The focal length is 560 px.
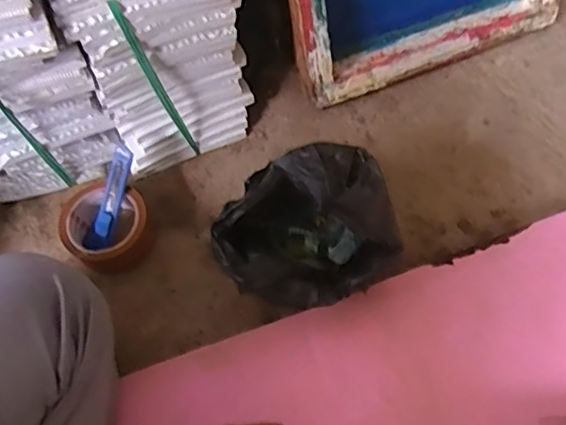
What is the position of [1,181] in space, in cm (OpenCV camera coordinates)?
(-32.8, -3.5, 67.0)

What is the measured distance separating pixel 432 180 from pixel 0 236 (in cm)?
52.8

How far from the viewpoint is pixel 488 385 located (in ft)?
1.863

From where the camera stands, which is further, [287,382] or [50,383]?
[287,382]

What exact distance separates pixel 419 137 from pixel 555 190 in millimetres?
177

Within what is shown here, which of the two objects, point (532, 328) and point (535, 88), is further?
point (535, 88)

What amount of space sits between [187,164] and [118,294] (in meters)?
0.178

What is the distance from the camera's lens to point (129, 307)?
63.9 centimetres

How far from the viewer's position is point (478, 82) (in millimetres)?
743

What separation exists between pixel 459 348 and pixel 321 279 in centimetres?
17.0

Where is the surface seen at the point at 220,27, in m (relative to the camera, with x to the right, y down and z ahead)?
(-0.064, -0.192, 0.591)

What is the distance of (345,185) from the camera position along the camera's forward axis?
52.8 cm

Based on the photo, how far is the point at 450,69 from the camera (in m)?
0.754

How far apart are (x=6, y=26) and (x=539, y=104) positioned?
617 millimetres

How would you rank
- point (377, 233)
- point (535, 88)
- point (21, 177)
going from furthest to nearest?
point (535, 88), point (21, 177), point (377, 233)

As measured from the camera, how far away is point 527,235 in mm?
622

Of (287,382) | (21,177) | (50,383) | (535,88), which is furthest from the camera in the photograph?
(535,88)

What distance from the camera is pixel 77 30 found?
1.717 ft

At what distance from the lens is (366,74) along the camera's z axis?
713 millimetres

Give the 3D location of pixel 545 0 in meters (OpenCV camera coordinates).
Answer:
(0.346, -0.278, 0.728)

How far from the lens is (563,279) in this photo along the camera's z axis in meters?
0.602

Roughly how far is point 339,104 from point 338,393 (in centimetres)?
36.9
